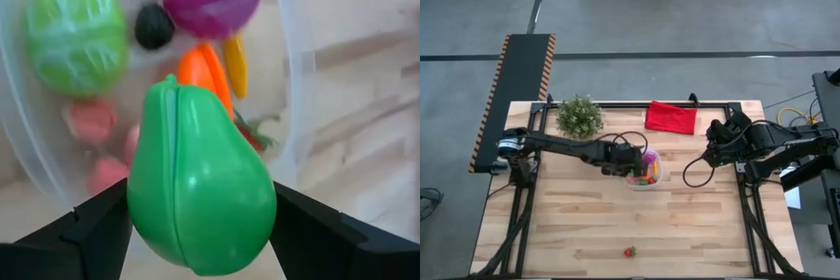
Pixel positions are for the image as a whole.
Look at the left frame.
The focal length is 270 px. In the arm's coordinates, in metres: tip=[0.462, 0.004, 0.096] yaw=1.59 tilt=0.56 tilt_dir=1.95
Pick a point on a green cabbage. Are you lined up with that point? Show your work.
Green cabbage: pixel (77, 43)
Where the gripper would land: (198, 189)
Offset right in the picture ≈ -0.037 m
Offset up in the picture ≈ 0.062 m
Picture right, in the arm's axes = (cos(yaw), sin(yaw)) = (cos(1.59), sin(1.59)) = (-0.019, 1.000)
Picture up, in the arm's axes = (-sin(yaw), cos(yaw)) = (-1.000, -0.019)
Move = offset right × picture right + offset up × picture up = -0.037 × (-0.019, 1.000) + 0.062 × (-1.000, -0.019) = (-0.061, -0.038) m
New position = tip + move = (0.462, 0.004) + (-0.061, -0.038) = (0.401, -0.034) m
Length of the move = √((-0.061)² + (-0.038)²) = 0.072 m
Lined up (within 0.02 m)? 0.072 ≥ 0.02, so no
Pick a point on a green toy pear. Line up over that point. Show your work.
Green toy pear: pixel (195, 186)
Where the gripper would land: (198, 189)
Offset right in the picture ≈ -0.020 m
Offset up in the picture ≈ 0.012 m
Picture right, in the arm's axes = (cos(yaw), sin(yaw)) = (cos(1.59), sin(1.59)) = (-0.019, 1.000)
Picture up, in the arm's axes = (-sin(yaw), cos(yaw)) = (-1.000, -0.019)
Move = offset right × picture right + offset up × picture up = -0.020 × (-0.019, 1.000) + 0.012 × (-1.000, -0.019) = (-0.012, -0.020) m
New position = tip + move = (0.462, 0.004) + (-0.012, -0.020) = (0.450, -0.016) m
Length of the move = √((-0.012)² + (-0.020)²) = 0.023 m
Lined up before the move (within 0.02 m)? 0.023 ≥ 0.02, so no
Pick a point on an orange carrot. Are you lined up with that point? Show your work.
Orange carrot: pixel (204, 71)
Where the gripper would land: (198, 189)
Offset right in the picture ≈ 0.039 m
Offset up in the picture ≈ 0.054 m
Picture right, in the arm's axes = (cos(yaw), sin(yaw)) = (cos(1.59), sin(1.59)) = (-0.019, 1.000)
Picture up, in the arm's axes = (-sin(yaw), cos(yaw)) = (-1.000, -0.019)
Move = offset right × picture right + offset up × picture up = 0.039 × (-0.019, 1.000) + 0.054 × (-1.000, -0.019) = (-0.055, 0.038) m
New position = tip + move = (0.462, 0.004) + (-0.055, 0.038) = (0.407, 0.042) m
Length of the move = √((-0.055)² + 0.038²) = 0.067 m
Lined up (within 0.02 m)? 0.067 ≥ 0.02, so no
